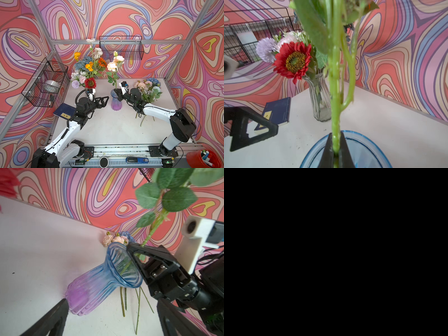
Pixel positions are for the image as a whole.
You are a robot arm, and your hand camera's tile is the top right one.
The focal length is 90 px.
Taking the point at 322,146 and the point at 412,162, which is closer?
the point at 322,146

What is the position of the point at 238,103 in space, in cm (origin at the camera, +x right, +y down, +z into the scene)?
(-49.9, 9.5, 48.1)

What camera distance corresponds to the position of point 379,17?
1.269 ft

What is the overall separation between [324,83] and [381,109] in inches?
11.07

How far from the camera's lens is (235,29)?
1.256 feet

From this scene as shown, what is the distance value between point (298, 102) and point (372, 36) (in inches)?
19.96

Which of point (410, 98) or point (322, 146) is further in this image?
point (410, 98)

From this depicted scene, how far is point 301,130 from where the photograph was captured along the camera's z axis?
39.3cm

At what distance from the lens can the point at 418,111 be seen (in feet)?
1.315

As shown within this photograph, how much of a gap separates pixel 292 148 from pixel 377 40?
54.1cm

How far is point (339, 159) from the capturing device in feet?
0.208

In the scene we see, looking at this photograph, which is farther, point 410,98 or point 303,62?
point 410,98

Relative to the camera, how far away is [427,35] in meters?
0.307

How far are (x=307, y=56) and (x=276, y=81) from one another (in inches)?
17.90

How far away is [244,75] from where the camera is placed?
0.468 meters

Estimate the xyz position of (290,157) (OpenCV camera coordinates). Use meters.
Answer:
(-0.155, 0.233, 0.320)

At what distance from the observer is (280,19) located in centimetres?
46.9
